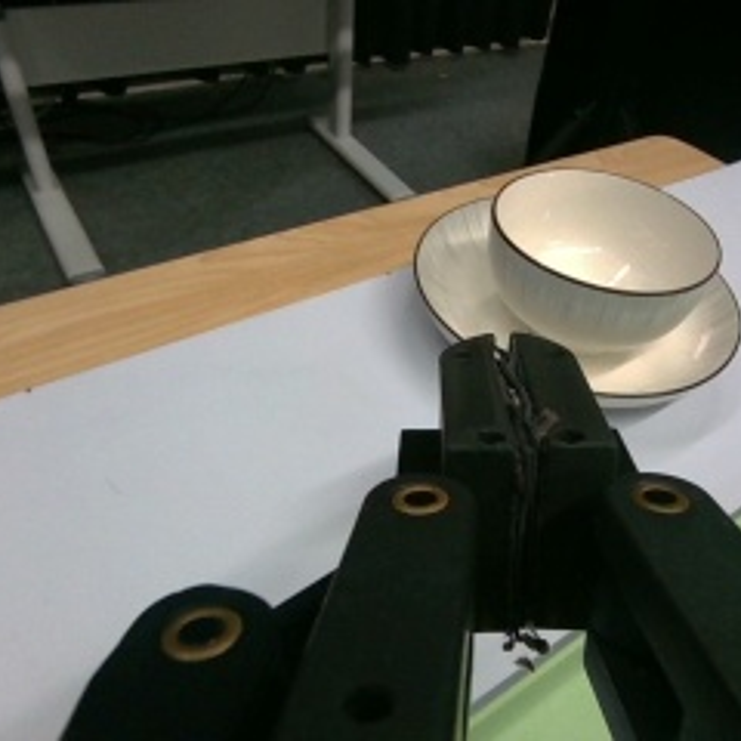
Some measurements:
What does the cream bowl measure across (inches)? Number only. 4.4
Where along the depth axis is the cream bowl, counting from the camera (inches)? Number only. 15.0
